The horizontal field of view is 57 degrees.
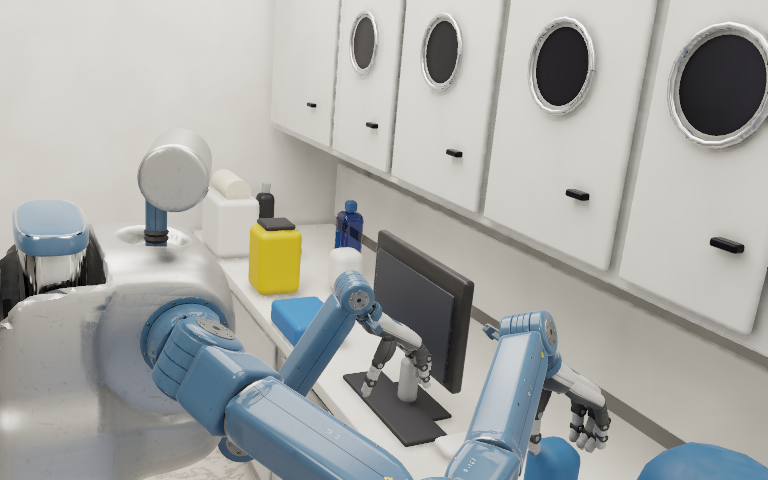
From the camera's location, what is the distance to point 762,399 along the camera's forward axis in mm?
1737

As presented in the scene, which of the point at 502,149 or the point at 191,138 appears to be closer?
the point at 191,138

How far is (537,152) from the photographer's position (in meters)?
1.817

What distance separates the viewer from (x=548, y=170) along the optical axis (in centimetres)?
178.4

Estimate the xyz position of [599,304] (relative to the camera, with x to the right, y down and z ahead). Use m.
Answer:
(0.669, 0.200, 2.207)

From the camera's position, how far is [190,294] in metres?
1.189

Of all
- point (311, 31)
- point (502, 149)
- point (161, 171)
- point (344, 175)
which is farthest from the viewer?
point (344, 175)

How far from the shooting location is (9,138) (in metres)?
3.191

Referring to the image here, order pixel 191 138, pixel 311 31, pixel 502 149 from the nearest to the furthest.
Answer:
pixel 191 138
pixel 502 149
pixel 311 31

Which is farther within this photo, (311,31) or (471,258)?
(311,31)

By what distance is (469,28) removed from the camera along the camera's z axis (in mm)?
2051

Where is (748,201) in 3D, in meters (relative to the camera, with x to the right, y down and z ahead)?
(0.669, -0.071, 1.304)

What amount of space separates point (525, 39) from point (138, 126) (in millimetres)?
2225

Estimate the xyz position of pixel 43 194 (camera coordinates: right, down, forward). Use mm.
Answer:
(-1592, -213, 3322)

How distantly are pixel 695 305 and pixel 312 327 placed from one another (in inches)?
32.23

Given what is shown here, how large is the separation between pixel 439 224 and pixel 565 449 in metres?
1.722

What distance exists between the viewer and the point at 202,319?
113.3 cm

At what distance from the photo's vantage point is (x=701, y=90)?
4.514ft

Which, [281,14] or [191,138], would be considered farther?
[281,14]

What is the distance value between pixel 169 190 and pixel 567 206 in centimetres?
97.4

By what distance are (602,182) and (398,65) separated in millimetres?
1068

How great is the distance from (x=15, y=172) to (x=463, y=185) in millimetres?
2226

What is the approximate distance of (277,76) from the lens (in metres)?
3.515
